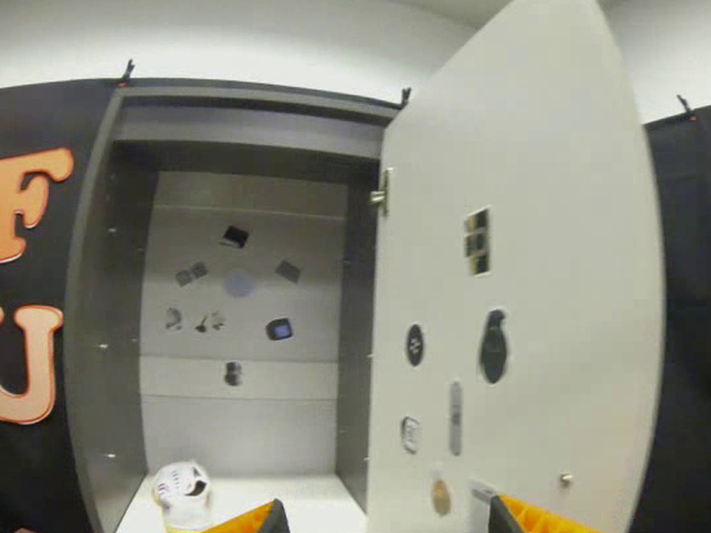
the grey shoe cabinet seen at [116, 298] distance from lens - 0.53 m
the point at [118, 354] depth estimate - 0.53 m
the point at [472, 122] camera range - 0.33 m
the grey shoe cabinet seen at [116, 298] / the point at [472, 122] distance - 0.50 m
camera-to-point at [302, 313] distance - 0.75 m
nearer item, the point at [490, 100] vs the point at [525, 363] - the point at [525, 363]
